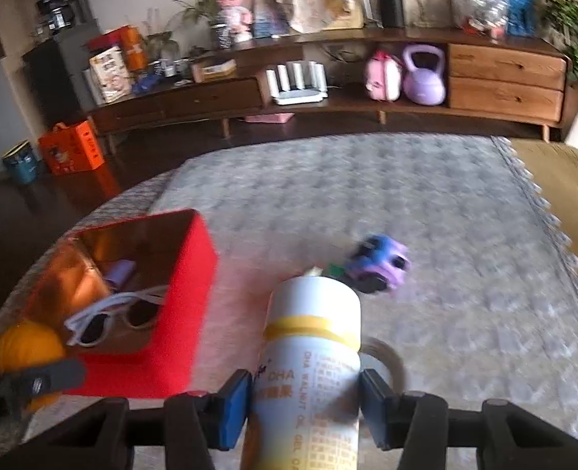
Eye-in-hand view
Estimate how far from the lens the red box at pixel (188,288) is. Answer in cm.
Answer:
32.6
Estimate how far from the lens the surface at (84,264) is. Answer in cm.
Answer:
43.0
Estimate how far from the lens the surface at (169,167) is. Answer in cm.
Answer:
185.3
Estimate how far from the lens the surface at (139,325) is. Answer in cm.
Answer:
34.3
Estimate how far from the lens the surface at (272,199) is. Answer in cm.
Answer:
48.8
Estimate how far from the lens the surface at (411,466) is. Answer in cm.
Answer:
5.7
